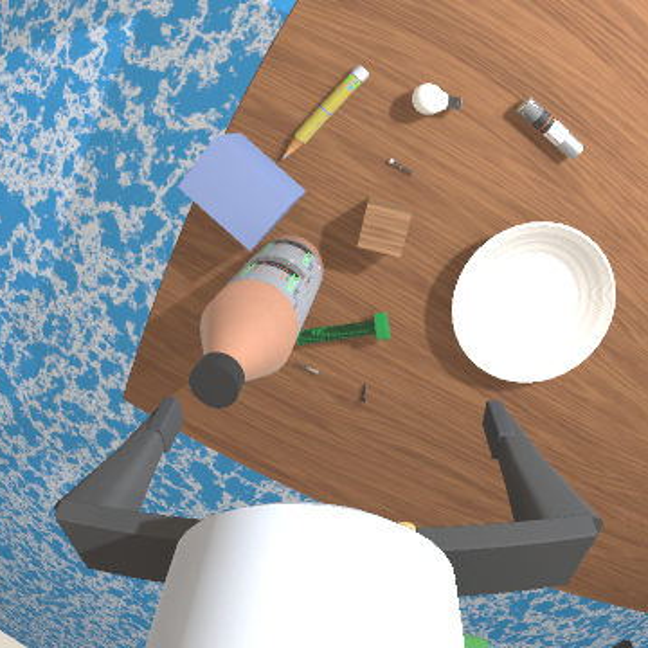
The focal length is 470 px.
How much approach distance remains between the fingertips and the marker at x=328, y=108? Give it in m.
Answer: 0.305
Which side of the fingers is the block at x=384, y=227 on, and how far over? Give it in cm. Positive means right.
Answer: +2.6
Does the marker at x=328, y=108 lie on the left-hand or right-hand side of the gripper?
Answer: left
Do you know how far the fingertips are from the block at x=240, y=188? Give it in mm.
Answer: 272
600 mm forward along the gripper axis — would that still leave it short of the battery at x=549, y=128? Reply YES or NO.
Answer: NO
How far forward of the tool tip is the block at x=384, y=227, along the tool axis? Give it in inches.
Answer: 10.7
